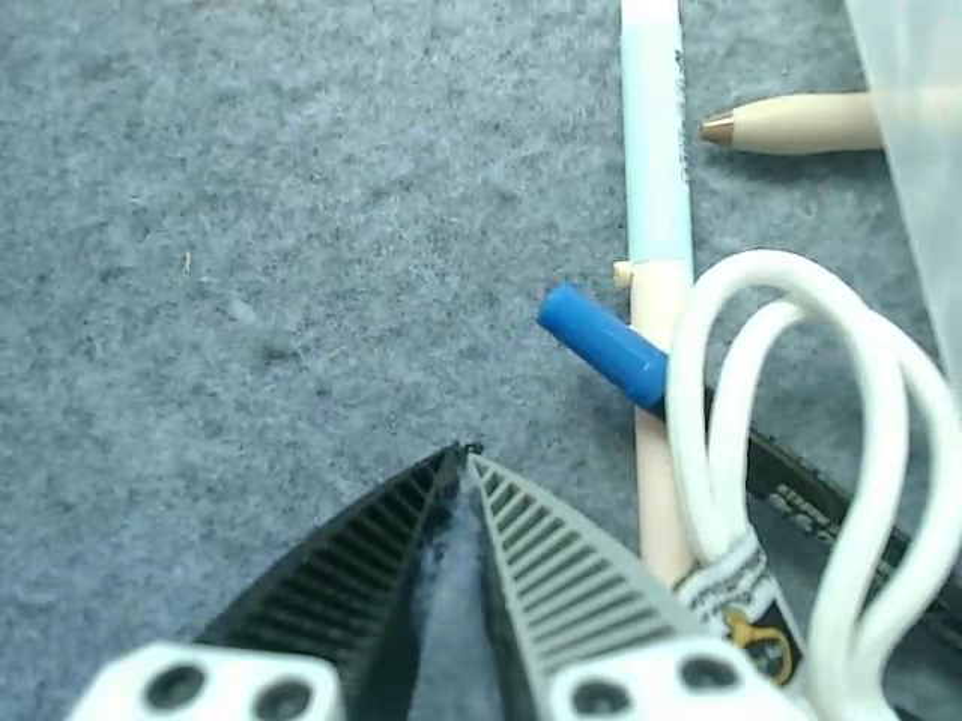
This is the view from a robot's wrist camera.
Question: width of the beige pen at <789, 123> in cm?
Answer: Roughly 1.1 cm.

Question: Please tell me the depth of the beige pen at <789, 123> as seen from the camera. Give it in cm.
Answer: Roughly 13.2 cm.

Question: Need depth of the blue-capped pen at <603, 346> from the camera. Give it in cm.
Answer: Roughly 11.9 cm.

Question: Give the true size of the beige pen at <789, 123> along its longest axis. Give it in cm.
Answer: Roughly 3.4 cm.

